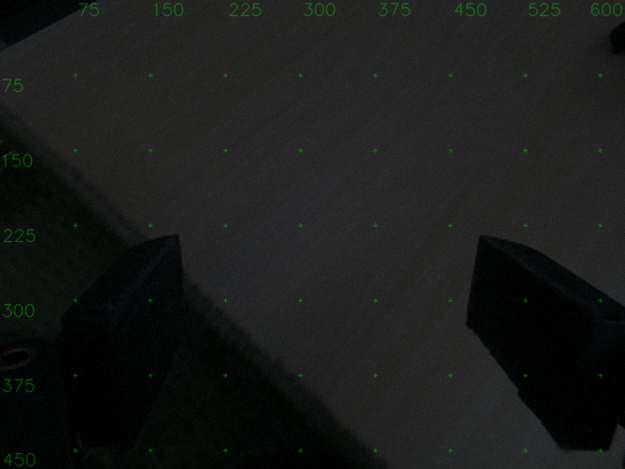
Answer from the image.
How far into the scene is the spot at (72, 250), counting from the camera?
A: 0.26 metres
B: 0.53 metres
A
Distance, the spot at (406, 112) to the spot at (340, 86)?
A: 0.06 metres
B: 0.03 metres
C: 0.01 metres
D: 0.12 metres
A
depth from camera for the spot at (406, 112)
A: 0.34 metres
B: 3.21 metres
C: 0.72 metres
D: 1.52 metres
A
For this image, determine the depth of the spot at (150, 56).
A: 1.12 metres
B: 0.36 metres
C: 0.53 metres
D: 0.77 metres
B
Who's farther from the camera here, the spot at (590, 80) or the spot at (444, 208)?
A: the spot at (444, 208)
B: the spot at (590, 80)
B
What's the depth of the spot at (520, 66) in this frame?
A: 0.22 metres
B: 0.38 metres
B
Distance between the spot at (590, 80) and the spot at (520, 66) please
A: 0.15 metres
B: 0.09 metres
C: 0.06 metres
C
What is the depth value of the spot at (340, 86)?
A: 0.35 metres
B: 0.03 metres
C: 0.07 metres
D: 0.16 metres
A
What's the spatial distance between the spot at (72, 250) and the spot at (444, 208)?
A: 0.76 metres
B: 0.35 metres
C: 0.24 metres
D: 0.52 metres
C
